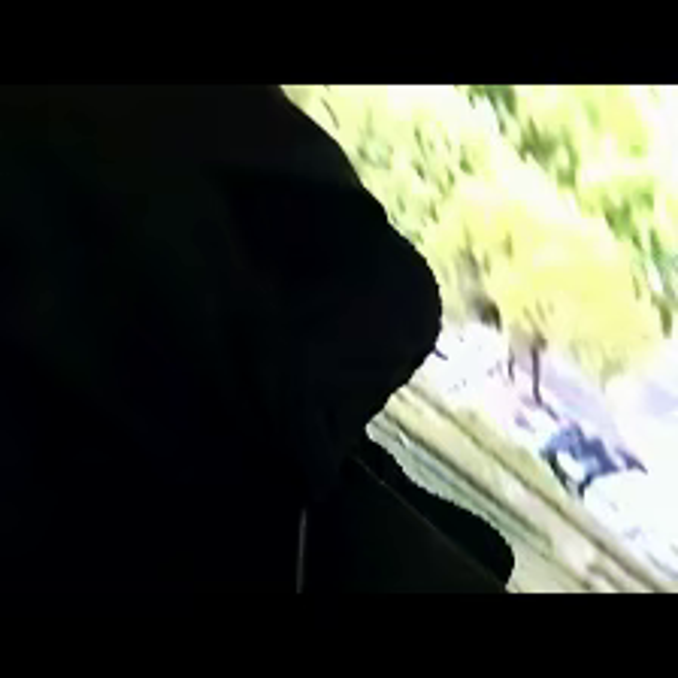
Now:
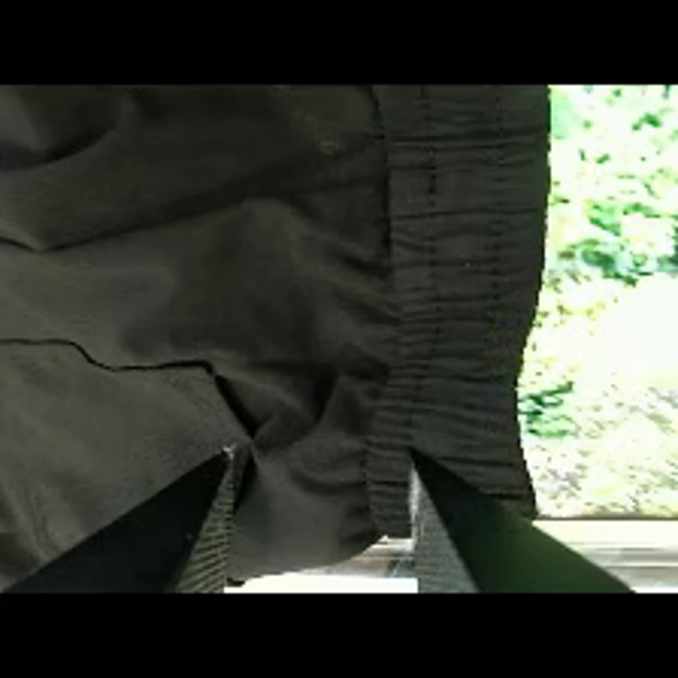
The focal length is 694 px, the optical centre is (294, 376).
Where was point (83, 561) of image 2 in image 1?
on the gripper
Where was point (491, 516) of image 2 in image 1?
on the gripper
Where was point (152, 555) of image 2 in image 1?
on the gripper
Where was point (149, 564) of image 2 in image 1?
on the gripper
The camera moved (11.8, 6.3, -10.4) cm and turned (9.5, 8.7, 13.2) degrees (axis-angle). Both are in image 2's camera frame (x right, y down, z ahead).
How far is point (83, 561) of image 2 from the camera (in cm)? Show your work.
Same point in image 1: it moves with the camera, so can't triangulate
Depth ≈ 10.7 cm
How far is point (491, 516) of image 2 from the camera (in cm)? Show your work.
Same point in image 1: it moves with the camera, so can't triangulate
Depth ≈ 12.8 cm
